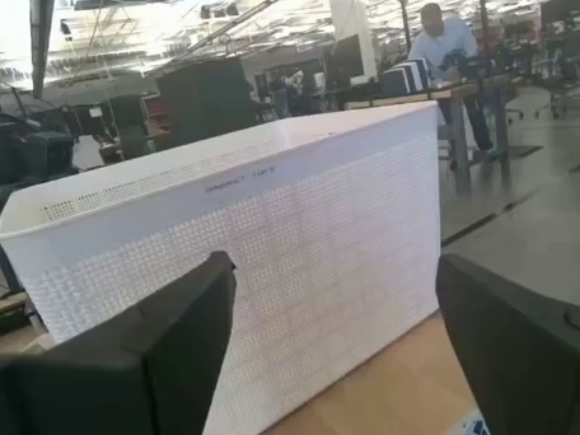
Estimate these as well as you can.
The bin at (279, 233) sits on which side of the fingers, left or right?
left
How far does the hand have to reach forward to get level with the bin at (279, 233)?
about 18.5 cm
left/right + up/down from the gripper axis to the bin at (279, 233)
2.8 cm left, 7.1 cm down
